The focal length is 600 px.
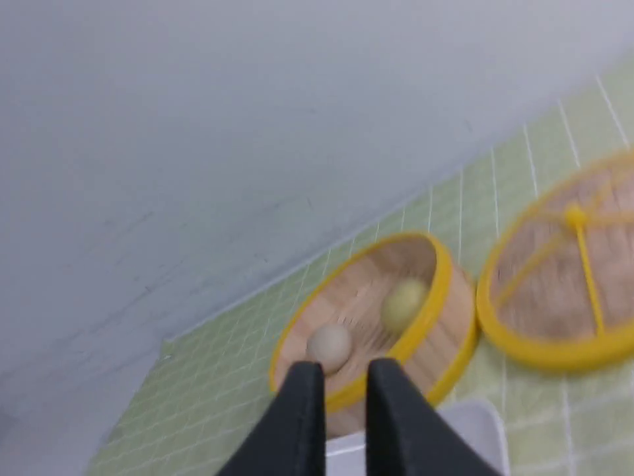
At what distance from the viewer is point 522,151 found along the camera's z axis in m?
0.742

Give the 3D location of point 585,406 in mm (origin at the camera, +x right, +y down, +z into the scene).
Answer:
(190, 119, 424)

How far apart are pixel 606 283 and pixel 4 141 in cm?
81.4

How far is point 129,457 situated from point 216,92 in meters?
0.532

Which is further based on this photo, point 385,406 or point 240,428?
point 240,428

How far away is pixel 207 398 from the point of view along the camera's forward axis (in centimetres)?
83.6

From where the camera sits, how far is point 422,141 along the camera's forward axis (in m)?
0.817

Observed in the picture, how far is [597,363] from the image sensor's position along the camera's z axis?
1.423ft

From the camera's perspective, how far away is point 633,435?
1.263 ft

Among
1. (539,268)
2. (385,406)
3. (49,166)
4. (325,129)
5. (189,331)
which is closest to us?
(385,406)

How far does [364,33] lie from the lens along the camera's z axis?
74.0 centimetres

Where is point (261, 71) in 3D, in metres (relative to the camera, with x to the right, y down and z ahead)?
(-0.072, -0.216, 0.781)

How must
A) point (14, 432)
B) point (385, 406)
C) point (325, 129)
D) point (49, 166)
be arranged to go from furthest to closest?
point (14, 432) → point (49, 166) → point (325, 129) → point (385, 406)

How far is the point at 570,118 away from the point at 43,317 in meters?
0.919

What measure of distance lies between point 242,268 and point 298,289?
12.8 centimetres

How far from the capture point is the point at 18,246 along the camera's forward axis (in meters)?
0.991

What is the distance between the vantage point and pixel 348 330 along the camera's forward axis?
0.644m

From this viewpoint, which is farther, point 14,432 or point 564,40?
point 14,432

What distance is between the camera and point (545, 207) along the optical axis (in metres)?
0.564

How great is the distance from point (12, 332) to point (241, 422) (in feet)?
1.994

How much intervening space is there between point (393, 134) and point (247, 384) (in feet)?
1.269

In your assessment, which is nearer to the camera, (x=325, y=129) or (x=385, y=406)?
(x=385, y=406)

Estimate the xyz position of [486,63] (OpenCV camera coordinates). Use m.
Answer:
(0.209, -0.216, 0.746)
